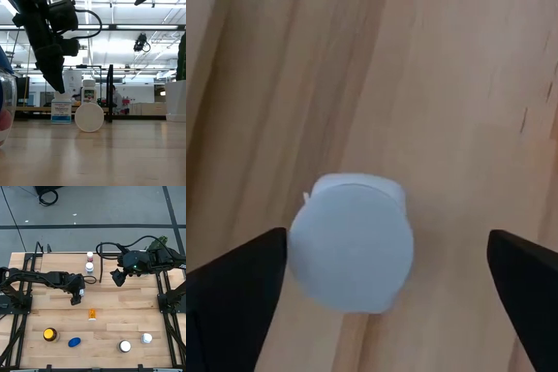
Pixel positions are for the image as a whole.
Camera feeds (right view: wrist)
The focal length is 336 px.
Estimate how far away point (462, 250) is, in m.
0.183
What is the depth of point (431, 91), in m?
0.188
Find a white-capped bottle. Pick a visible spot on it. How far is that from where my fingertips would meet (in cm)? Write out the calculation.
Where the fingertips would meet: pixel (395, 247), depth ≈ 11.0 cm
White-capped bottle: pixel (352, 256), depth ≈ 9.9 cm
Ahead = object depth - fingertip depth = 9.9 - 11.0 = -1.1 cm
Right of the fingertips ≈ -1.3 cm
Down from the fingertips ≈ 0.1 cm
Total distance = sqrt(ahead^2 + right^2 + down^2) = sqrt((-1.1)^2 + (-1.3)^2 + 0.1^2) = 1.7 cm
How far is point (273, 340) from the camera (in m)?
0.184
